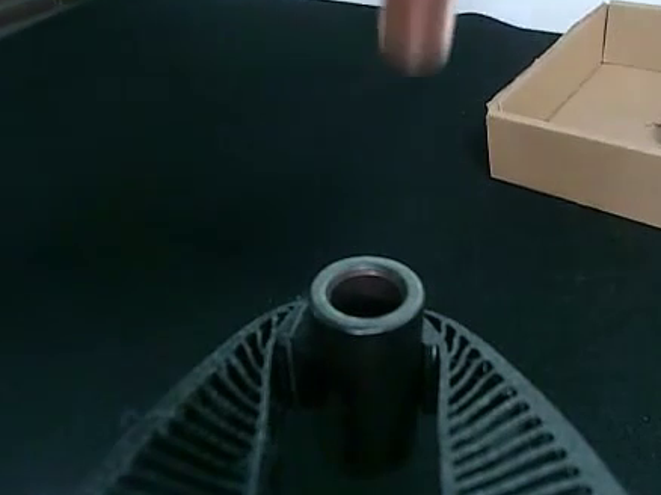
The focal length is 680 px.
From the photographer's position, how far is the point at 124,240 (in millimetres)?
365

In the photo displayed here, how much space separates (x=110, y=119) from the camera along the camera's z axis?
476 mm

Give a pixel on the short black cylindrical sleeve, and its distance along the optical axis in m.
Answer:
[359,372], 0.115 m

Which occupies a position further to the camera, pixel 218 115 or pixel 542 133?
pixel 218 115

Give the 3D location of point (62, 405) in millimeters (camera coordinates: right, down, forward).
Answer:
(-105, 62, 287)

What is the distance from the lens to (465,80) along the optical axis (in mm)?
436

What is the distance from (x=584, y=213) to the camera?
316 millimetres

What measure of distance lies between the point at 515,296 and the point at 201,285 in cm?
14.5

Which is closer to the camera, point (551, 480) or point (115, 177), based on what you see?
point (551, 480)

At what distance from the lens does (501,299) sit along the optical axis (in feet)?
0.937

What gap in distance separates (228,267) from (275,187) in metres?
0.065

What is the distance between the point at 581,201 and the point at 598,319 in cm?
7.2

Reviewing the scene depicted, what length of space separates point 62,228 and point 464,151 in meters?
0.222

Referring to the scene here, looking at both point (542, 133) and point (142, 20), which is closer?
point (542, 133)

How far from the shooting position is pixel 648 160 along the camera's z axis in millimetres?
278

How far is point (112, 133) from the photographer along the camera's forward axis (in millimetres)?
459

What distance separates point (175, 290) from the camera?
0.328 metres

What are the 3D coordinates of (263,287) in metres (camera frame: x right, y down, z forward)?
(-0.031, 0.018, 0.319)
